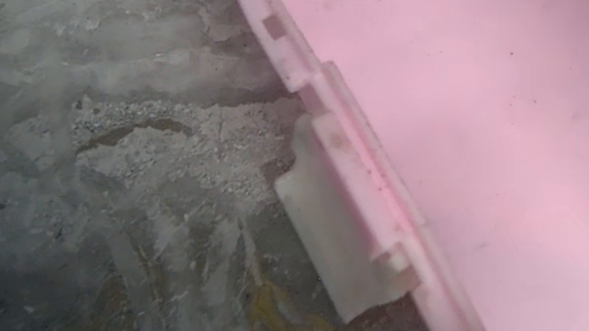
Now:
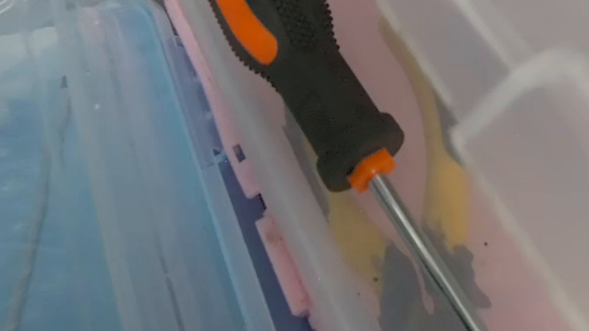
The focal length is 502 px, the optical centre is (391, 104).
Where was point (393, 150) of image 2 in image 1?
moved
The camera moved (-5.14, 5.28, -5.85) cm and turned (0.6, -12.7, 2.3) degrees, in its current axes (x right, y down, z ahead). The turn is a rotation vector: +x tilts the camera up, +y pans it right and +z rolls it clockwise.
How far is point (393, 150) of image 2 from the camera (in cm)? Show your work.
In image 1: it moved, so can't triangulate
Estimated depth ≈ 8.4 cm
